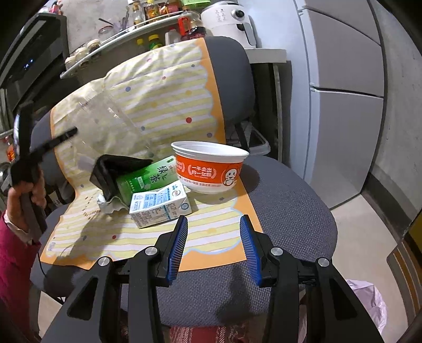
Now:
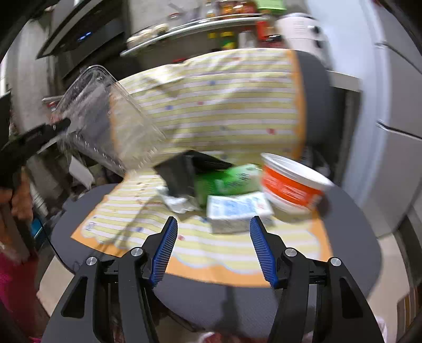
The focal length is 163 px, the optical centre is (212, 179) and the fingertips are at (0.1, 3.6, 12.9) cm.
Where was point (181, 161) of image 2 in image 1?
[98, 166]
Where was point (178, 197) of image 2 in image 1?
[108, 201]
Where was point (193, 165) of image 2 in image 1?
[107, 167]
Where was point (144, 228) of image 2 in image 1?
[87, 236]
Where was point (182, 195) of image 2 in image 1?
[110, 197]
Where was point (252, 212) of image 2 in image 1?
[168, 200]
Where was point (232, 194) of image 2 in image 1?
[156, 188]
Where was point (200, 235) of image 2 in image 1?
[128, 231]
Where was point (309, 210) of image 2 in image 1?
[227, 186]
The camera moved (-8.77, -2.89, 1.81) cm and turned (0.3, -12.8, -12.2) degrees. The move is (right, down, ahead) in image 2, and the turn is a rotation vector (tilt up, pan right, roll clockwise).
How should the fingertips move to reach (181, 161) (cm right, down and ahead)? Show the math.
Same point in image 1: (98, 166)
Lens distortion: too large to triangulate
Depth by eye ≈ 26.8 cm
Right of the camera ≈ -5.3 cm
Down from the camera ≈ -3.1 cm
From the fingertips = (right, down, depth) - fingertips = (-5.3, -3.1, 26.8) - (0.1, 3.6, 12.9) = (-5.4, -6.7, 13.9) cm
Between the fingers? no
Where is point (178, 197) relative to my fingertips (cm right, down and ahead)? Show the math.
Same point in image 1: (108, 201)
Lens distortion: too large to triangulate
Depth by eye ≈ 32.0 cm
Right of the camera ≈ -6.9 cm
Down from the camera ≈ 3.5 cm
From the fingertips = (right, down, depth) - fingertips = (-6.9, 3.5, 32.0) - (0.1, 3.6, 12.9) = (-7.0, -0.1, 19.1) cm
Between the fingers? no
